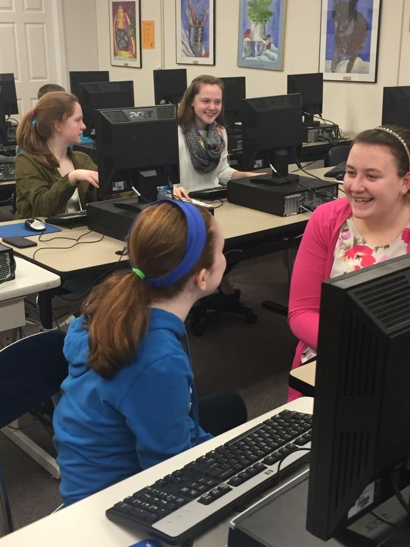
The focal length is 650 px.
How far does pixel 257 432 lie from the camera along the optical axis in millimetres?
1282

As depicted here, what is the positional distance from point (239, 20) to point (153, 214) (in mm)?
5162

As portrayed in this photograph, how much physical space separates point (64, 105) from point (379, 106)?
9.76 ft

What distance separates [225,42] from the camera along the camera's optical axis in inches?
243

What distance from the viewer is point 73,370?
1304mm

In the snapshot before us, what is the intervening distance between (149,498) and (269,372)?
6.94 feet

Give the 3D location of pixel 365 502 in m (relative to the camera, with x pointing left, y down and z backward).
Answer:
(-0.20, 0.28, -0.81)

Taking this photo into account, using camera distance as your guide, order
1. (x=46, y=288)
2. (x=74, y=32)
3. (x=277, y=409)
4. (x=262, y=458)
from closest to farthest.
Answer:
(x=262, y=458)
(x=277, y=409)
(x=46, y=288)
(x=74, y=32)

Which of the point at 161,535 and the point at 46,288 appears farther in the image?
the point at 46,288

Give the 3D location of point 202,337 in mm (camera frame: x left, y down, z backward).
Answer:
(13, 342, -3525)

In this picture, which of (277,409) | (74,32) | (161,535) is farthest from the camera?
(74,32)

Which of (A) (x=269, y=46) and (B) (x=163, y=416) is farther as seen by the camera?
(A) (x=269, y=46)

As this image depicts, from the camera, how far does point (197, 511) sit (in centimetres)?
104

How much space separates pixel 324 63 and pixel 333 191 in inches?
105

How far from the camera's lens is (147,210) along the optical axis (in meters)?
1.29

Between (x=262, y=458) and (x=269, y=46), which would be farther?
(x=269, y=46)

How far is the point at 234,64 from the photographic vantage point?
20.2 ft

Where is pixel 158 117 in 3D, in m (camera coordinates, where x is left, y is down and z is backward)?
(0.19, -0.64, -2.67)

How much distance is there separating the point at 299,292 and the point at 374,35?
3681 millimetres

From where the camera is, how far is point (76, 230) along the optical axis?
280 centimetres

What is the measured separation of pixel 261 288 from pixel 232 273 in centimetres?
36

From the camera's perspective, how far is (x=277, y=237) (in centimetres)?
300

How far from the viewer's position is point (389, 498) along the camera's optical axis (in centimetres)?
86
